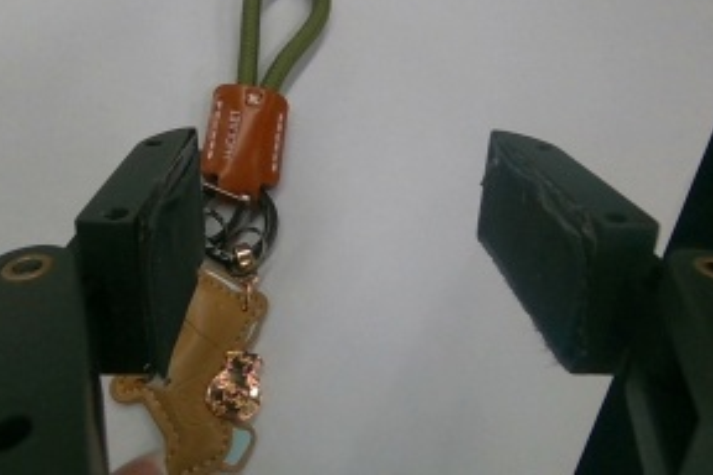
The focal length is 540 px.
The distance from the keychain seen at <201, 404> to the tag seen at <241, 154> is 7.3 centimetres.
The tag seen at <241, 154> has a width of 2.4 centimetres.
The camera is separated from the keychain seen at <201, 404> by 14.7 centimetres.
